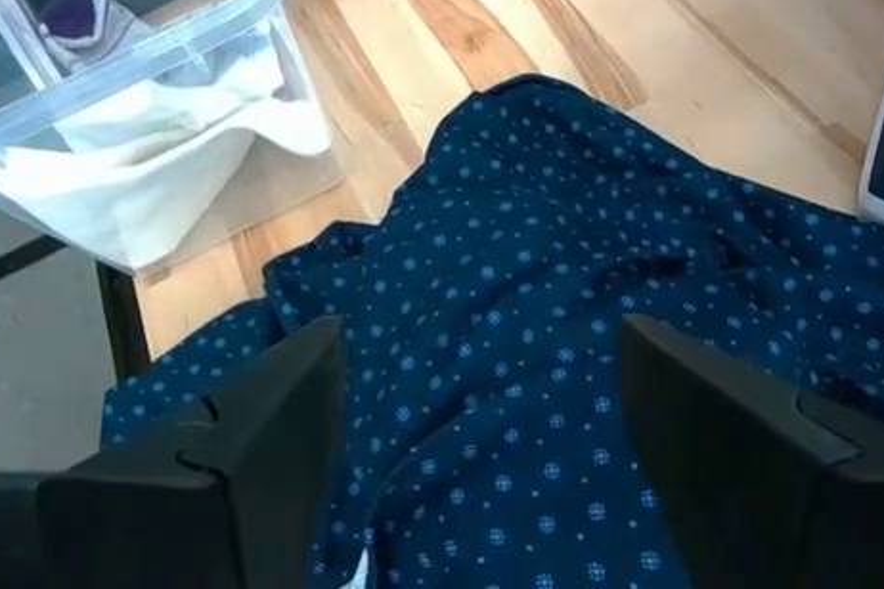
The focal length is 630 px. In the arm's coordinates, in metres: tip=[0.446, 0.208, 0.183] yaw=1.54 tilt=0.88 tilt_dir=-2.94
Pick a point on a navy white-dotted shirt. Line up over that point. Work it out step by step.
Navy white-dotted shirt: at (592, 381)
Spot straight below the gripper: (553, 444)
Error right in the image ~ 0.013 m
Error up in the image ~ 0.018 m
Image right, in the arm's axes = (cos(yaw), sin(yaw)) = (cos(1.54), sin(1.54)) = (0.031, 1.000)
Image up, in the arm's axes = (-sin(yaw), cos(yaw)) = (-1.000, 0.031)
Move = error right * image right + error up * image up = 0.013 * (0.031, 1.000) + 0.018 * (-1.000, 0.031) = (-0.018, 0.014) m
Goal = tip + move = (0.446, 0.208) + (-0.018, 0.014) = (0.428, 0.222) m
Length of the move = sqrt((-0.018)**2 + 0.014**2) = 0.023 m
Already lined up (within 0.02 m)? 0.023 >= 0.02, so no
